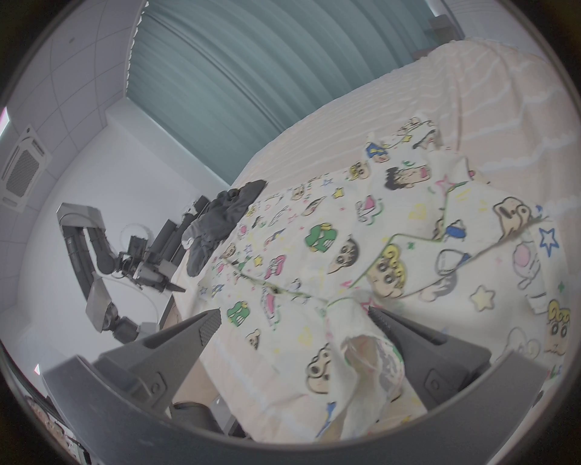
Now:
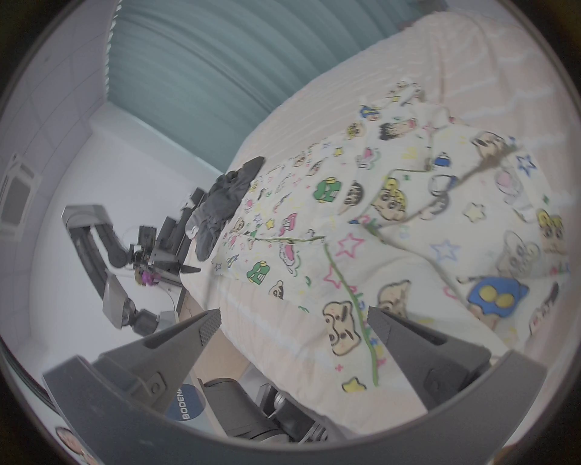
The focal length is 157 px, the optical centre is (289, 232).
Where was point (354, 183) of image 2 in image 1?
[350, 239]
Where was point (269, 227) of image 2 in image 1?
[257, 264]
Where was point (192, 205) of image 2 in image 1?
[194, 212]
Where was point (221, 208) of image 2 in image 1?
[216, 228]
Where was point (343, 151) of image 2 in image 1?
[343, 193]
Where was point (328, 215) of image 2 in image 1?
[317, 268]
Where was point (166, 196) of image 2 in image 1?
[169, 200]
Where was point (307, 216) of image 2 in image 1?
[296, 263]
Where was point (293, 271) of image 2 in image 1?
[272, 325]
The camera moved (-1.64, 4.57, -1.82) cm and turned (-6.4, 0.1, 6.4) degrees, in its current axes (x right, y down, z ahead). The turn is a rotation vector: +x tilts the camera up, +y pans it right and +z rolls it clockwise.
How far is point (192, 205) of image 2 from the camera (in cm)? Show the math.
Match in image 1: (194, 212)
Lens distortion: too large to triangulate
Depth: about 220.1 cm
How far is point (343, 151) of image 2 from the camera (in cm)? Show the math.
Match in image 1: (343, 193)
Lens distortion: too large to triangulate
Depth: about 25.9 cm
